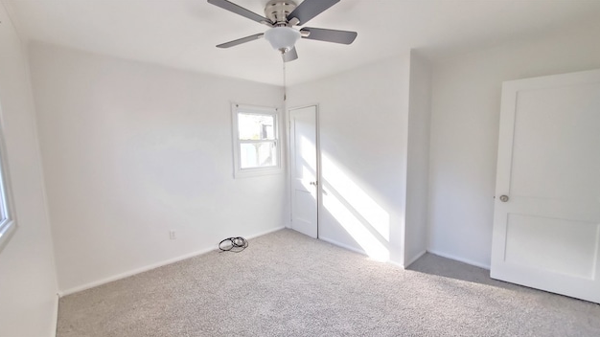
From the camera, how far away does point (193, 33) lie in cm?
215

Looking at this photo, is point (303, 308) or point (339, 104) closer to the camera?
point (303, 308)

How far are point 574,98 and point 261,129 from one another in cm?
351

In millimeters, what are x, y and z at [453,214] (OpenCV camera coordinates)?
(1871, 565, 3051)

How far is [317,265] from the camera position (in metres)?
3.00

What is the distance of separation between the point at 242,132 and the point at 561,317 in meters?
3.89

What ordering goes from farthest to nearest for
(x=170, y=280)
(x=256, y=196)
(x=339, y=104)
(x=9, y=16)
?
(x=256, y=196), (x=339, y=104), (x=170, y=280), (x=9, y=16)

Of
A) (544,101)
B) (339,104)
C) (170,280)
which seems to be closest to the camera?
(544,101)

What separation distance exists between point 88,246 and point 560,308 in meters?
4.43

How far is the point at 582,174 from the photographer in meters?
2.17

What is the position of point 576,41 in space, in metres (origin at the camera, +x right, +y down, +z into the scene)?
(2.44, -1.12, 2.21)

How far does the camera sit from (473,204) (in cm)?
290

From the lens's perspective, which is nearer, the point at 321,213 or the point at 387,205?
the point at 387,205

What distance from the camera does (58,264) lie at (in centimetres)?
244

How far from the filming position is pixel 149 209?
2952mm

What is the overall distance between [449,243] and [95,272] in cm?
404

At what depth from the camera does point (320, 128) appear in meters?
3.62

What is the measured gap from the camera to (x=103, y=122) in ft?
8.56

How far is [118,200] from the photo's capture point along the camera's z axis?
2737mm

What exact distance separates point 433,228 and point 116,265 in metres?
3.79

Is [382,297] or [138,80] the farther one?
[138,80]

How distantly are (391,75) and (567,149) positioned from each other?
171 centimetres

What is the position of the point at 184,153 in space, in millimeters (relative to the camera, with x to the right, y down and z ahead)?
(-1465, -189, 3186)
